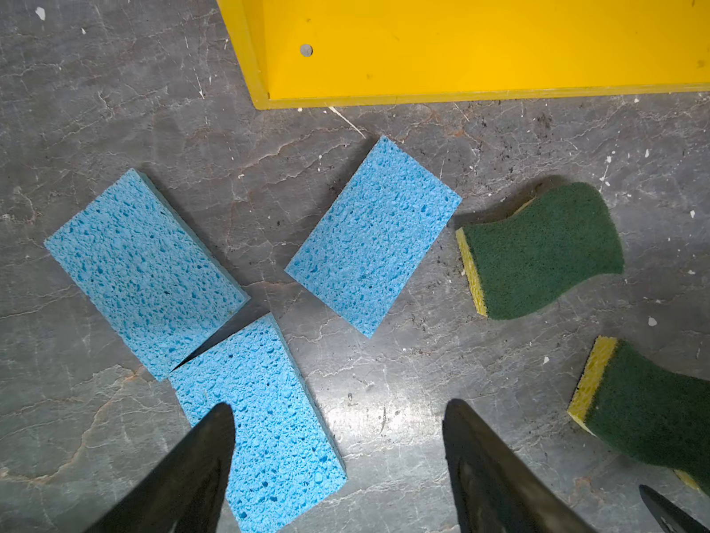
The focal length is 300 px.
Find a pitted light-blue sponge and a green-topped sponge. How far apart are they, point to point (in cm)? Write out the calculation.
Pitted light-blue sponge: at (135, 258), depth: about 20.4 cm
Green-topped sponge: at (528, 256), depth: about 21.6 cm
Difference in the image plane: about 27.7 cm
Depth difference = 21.6 - 20.4 = 1.2 cm
Straight-line distance = sqrt(difference in the image plane^2 + depth difference^2) = sqrt(27.7^2 + 1.2^2) = 27.7 cm
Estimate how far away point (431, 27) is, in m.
0.240
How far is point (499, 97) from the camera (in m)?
0.249
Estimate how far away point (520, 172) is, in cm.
24.8
